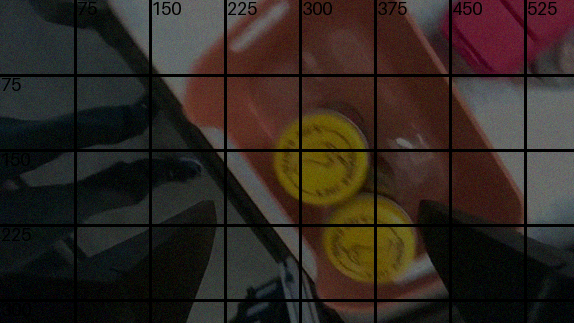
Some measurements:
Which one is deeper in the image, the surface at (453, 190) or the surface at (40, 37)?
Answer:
the surface at (40, 37)
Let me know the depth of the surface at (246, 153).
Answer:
22.8 cm
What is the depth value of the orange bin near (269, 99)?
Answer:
26.1 cm
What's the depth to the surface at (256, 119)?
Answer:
26.5 cm
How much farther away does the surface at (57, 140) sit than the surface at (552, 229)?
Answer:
54.6 cm
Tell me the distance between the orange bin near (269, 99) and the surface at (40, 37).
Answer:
150.4 cm
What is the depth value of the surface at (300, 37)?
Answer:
23.5 cm
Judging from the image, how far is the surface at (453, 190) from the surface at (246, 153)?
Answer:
17.2 cm
